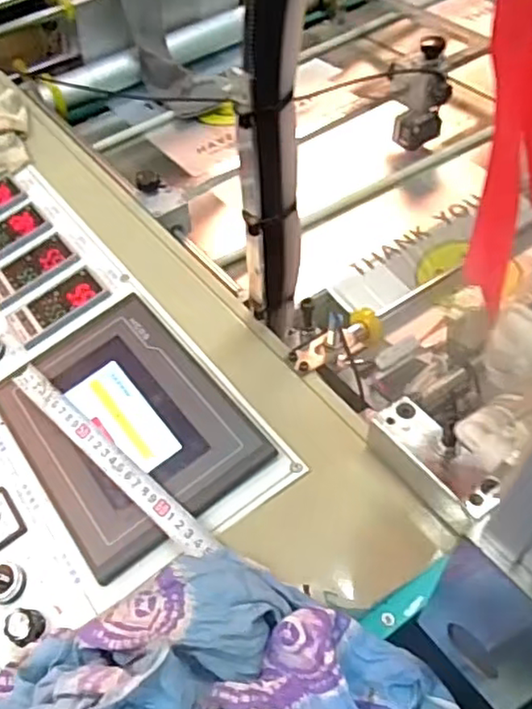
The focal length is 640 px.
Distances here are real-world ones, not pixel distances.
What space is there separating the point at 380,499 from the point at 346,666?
0.139 meters

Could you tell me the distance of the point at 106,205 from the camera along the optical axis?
0.691m

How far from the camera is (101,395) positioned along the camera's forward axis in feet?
1.768

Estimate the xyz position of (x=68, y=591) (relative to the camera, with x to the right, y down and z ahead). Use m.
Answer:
(-0.144, 0.174, 0.448)

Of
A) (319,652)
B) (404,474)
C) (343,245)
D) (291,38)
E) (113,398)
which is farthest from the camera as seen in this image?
(343,245)

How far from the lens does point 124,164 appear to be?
927 mm

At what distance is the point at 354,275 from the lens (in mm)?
761

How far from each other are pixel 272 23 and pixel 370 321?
0.361 metres

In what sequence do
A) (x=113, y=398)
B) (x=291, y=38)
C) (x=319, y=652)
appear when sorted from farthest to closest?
(x=113, y=398)
(x=291, y=38)
(x=319, y=652)

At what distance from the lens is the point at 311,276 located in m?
0.759

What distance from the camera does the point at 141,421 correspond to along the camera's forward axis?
0.518 m

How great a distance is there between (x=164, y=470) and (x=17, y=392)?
159 mm

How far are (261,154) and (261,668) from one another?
0.335 meters

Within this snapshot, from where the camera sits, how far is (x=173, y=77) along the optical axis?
1.007 metres

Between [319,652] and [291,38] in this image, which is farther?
[291,38]

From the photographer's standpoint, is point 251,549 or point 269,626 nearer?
point 269,626

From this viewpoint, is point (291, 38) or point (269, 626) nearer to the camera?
point (269, 626)

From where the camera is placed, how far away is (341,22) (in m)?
1.142

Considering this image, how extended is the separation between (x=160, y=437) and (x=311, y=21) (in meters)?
0.920

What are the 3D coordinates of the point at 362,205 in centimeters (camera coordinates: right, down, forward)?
(12.0, -18.6, 84.4)

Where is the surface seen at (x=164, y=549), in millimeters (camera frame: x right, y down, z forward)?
(-73, 141, 449)

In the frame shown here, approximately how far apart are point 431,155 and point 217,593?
0.693 m

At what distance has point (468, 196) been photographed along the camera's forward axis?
84.1 centimetres
